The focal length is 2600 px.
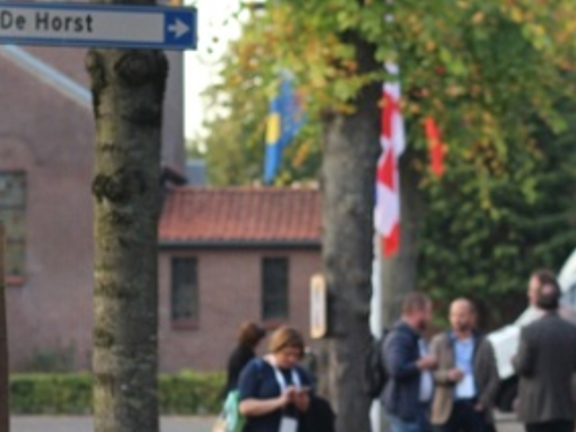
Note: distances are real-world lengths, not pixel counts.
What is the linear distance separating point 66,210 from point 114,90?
50.8m

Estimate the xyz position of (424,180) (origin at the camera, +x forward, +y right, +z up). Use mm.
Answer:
(46722, 2454, 642)

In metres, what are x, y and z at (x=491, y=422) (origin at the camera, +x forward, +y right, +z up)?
(22.16, 1.74, -1.77)

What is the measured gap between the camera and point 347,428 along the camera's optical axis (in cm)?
2485

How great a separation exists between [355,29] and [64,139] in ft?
122

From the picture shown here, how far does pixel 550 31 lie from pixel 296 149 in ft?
16.1

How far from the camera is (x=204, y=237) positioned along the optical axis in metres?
63.6

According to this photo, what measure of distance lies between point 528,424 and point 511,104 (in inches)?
529

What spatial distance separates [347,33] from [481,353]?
4988 mm

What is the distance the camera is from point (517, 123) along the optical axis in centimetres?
3542

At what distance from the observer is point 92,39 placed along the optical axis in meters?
10.3

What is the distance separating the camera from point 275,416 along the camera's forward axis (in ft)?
55.3

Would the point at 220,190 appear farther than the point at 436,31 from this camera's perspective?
Yes

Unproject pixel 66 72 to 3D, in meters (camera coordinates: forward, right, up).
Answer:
(66.82, -5.68, 3.67)

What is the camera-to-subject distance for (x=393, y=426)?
21.4 meters

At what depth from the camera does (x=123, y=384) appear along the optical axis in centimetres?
1116

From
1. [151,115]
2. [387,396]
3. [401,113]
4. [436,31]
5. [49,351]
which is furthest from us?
[49,351]

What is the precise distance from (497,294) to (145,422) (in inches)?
2032

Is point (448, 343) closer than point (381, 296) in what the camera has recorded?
Yes

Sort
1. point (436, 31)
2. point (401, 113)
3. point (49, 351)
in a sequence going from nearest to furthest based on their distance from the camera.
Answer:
point (436, 31)
point (401, 113)
point (49, 351)

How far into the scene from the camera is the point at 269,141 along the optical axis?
33.2 meters

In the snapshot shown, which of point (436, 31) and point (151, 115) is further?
point (436, 31)

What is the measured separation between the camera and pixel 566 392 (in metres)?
20.5
